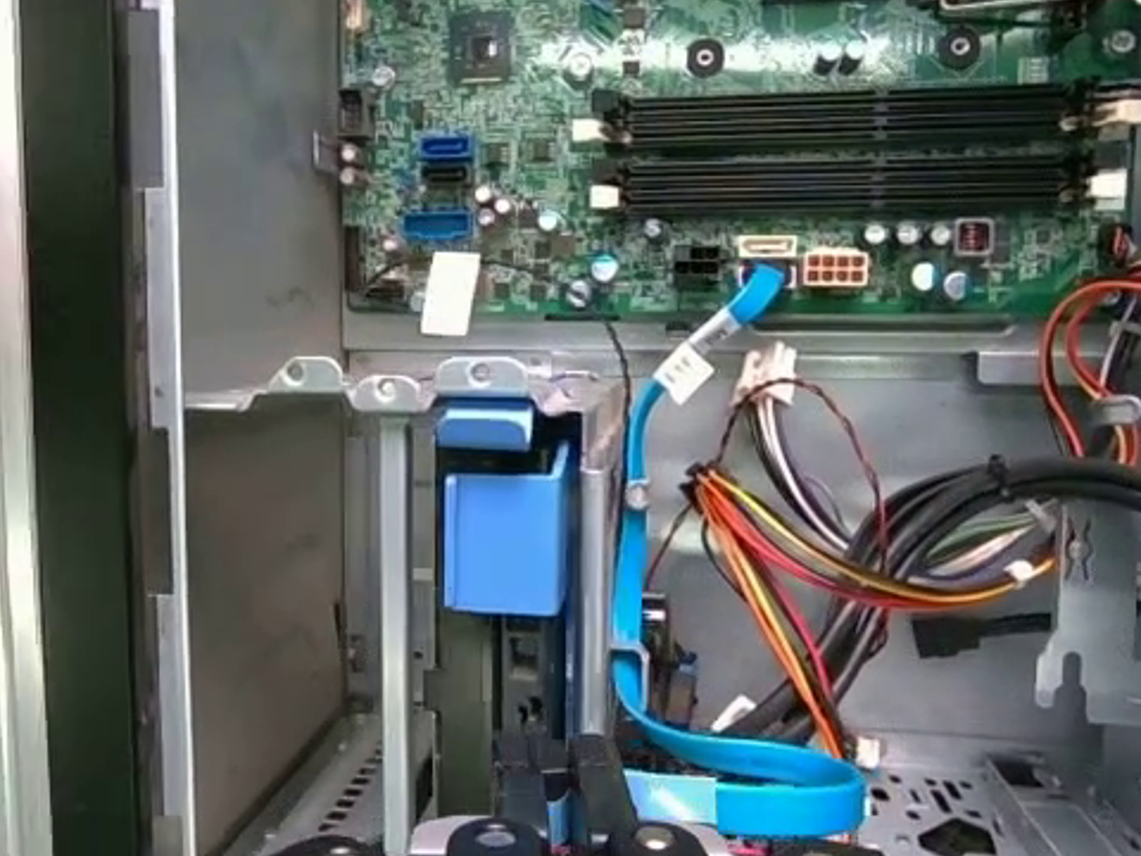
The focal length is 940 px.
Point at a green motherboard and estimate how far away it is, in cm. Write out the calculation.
Location: (657, 63)
Endpoints: (343, 73), (1139, 73)
Apparent size = 1139 - 343 = 796 px
Physical size ≈ 24.1 cm
Distance = focal length · physical size / apparent size = 940 · 24.1 / 796 = 28.5 cm
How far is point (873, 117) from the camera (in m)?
0.279
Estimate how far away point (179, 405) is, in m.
0.174
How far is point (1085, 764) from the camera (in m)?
0.296
